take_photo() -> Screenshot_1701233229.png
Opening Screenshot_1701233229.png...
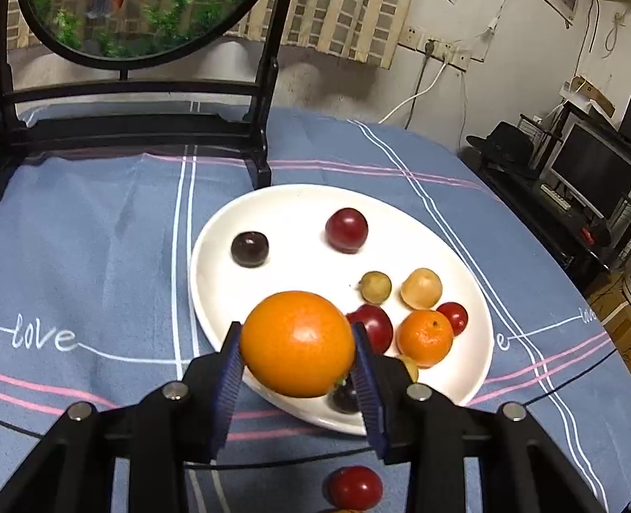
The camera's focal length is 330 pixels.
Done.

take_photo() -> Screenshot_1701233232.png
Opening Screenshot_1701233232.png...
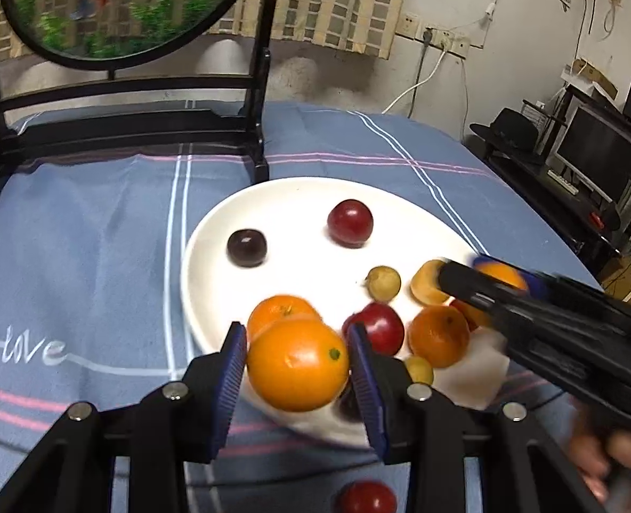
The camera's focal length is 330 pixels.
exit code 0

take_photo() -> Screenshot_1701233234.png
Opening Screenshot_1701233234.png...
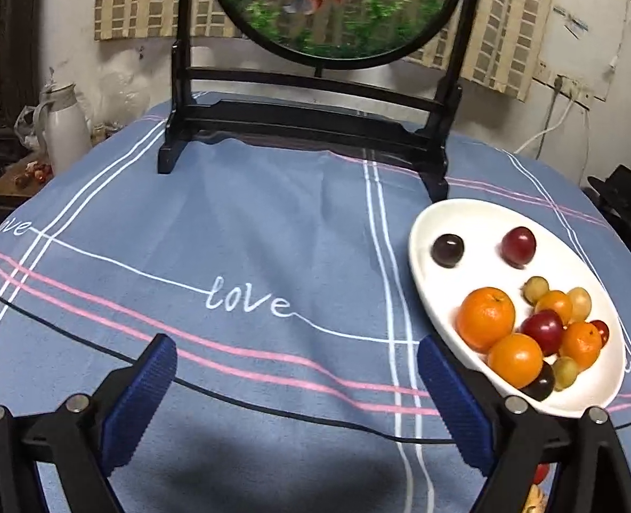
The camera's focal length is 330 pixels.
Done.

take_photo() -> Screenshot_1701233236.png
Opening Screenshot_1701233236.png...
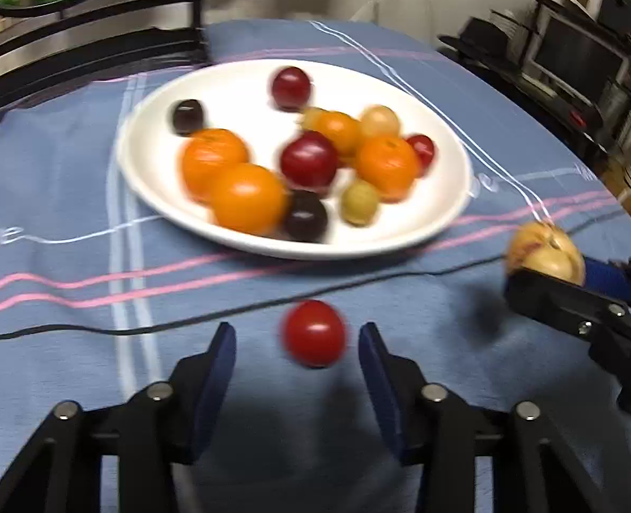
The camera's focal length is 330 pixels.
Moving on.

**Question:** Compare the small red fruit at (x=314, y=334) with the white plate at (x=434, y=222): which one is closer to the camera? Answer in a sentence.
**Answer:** The small red fruit is closest.

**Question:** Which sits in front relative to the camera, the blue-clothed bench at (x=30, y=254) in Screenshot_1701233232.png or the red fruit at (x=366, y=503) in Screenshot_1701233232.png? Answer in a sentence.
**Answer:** It's the red fruit.

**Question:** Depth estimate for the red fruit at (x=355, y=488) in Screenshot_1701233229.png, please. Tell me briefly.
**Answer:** About 14.6 cm.

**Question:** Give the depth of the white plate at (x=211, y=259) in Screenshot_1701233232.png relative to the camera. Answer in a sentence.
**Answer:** It's about 22.9 cm away.

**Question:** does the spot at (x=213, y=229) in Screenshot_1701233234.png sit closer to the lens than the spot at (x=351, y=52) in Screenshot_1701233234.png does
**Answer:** yes

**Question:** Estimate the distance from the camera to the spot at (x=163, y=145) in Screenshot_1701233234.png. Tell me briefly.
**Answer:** Close to 34.0 cm.

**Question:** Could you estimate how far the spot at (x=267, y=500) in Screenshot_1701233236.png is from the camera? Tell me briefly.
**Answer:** Depth: 10.5 cm.

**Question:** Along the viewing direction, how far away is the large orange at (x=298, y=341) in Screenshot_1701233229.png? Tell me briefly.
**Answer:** Maybe 9.7 cm.

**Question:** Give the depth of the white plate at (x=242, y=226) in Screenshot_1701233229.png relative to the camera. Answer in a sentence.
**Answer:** The depth is 28.1 cm.

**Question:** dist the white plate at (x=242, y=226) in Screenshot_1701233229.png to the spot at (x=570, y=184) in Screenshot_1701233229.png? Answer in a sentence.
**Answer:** It comes to 150.6 cm.

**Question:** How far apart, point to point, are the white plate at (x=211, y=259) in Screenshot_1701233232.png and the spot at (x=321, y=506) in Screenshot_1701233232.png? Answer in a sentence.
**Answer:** They're about 17.9 cm apart.

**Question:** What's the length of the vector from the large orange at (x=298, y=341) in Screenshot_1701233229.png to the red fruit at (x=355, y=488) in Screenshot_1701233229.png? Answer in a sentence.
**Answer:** They're about 11.6 cm apart.

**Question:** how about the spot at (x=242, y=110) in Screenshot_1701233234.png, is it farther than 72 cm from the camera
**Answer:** no

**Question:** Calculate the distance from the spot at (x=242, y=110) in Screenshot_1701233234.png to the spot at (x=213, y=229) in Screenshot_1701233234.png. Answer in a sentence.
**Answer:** It comes to 19.3 cm.

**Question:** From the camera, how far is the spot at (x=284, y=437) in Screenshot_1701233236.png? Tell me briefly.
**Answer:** Maybe 12.4 cm.

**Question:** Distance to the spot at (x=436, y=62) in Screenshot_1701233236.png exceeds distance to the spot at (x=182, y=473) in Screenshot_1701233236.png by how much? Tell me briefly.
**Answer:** 32.0 cm more distance.

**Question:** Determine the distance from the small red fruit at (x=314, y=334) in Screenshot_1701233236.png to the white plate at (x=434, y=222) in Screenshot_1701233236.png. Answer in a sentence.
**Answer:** The distance is about 8.7 cm.

